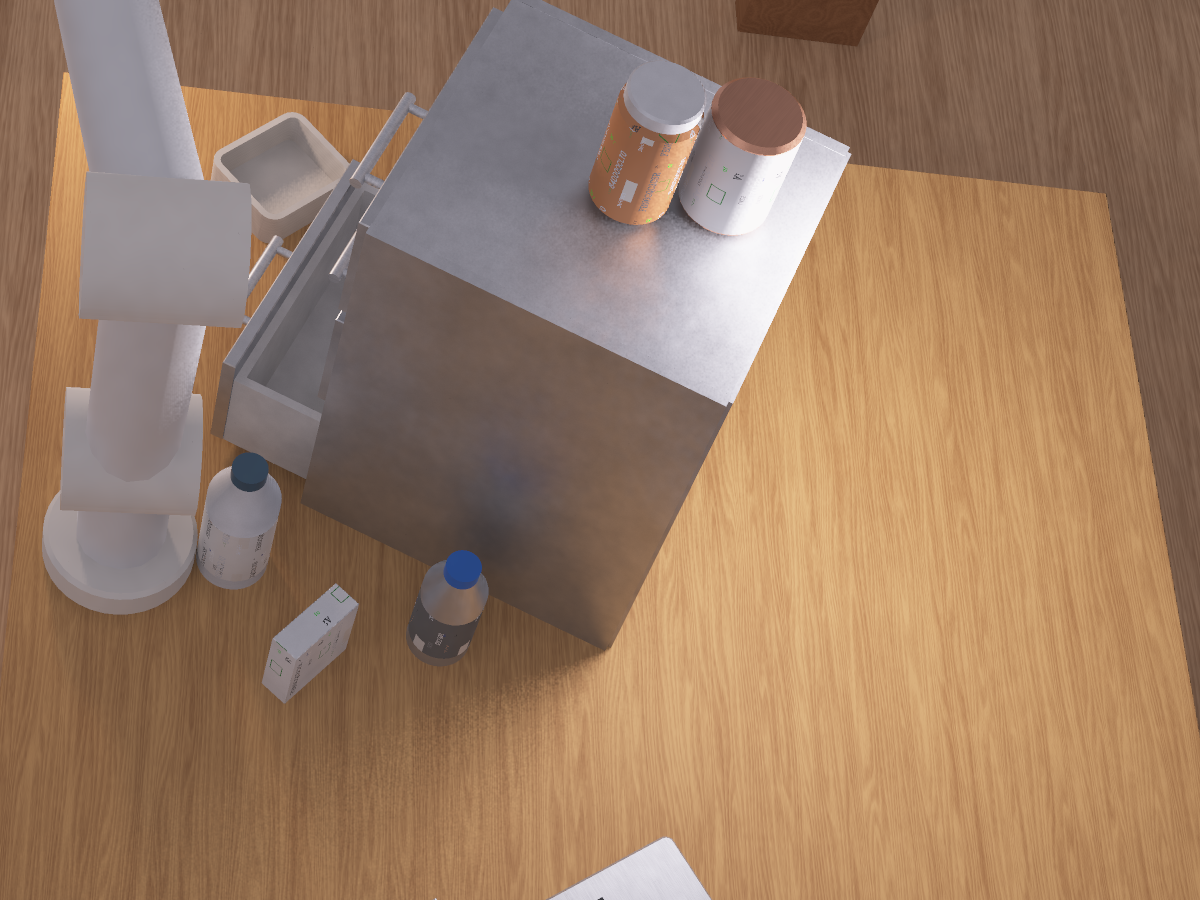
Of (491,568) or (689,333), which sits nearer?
(689,333)

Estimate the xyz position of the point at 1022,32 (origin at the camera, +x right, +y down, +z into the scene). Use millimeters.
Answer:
(639, -631, 3764)

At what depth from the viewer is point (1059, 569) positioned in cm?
234.4

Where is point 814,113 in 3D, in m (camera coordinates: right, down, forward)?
(0.309, -0.485, 3.586)

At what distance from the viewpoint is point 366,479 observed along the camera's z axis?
212.7 cm

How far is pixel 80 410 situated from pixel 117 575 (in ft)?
0.618

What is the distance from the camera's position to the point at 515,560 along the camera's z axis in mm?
2134

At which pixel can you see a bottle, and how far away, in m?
(238,523), 2.050 m

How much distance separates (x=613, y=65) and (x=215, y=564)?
53.9 centimetres

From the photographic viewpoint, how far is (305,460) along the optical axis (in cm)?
217.8

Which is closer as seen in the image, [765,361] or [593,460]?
[593,460]

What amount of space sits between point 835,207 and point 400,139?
44.4cm

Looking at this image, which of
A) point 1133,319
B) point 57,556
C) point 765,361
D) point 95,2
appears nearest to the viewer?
point 95,2

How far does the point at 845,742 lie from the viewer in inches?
86.48

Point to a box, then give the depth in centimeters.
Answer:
[309, 643], 203.6 centimeters

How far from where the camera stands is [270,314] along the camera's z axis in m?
2.145

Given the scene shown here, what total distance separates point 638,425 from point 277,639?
0.360 m

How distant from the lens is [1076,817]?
2209mm

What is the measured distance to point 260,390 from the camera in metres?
2.124
